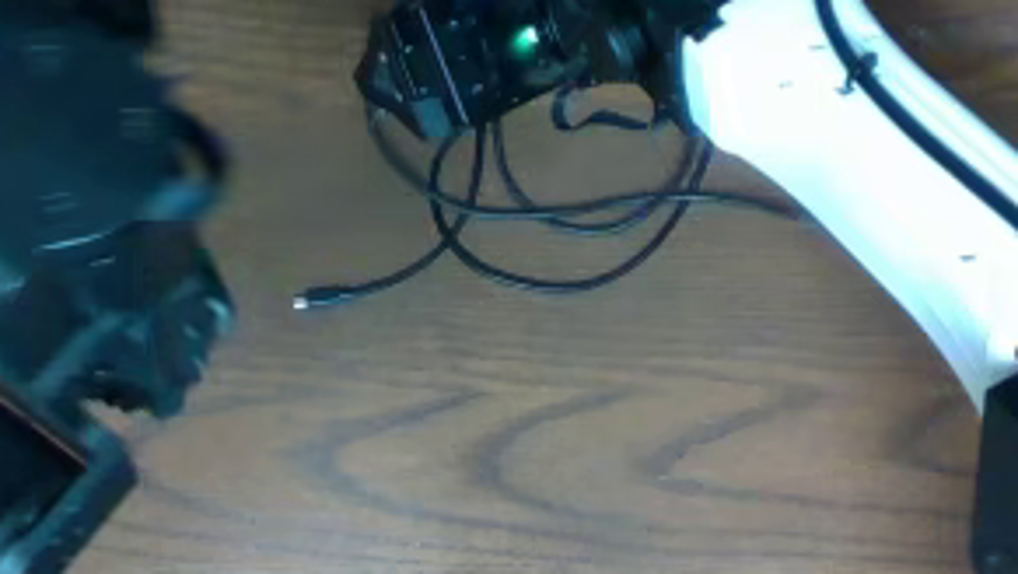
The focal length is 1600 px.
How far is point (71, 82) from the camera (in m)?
0.367
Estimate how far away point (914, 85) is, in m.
0.536
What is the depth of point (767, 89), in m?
0.554
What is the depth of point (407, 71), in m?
0.753
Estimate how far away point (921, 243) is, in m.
0.502
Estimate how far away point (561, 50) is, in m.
0.717
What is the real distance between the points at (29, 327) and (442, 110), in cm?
42.0
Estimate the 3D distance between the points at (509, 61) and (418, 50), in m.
0.046
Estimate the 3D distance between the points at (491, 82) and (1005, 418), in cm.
34.4
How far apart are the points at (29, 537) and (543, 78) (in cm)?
39.7
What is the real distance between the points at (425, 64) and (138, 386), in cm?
34.2
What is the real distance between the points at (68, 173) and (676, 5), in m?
0.295
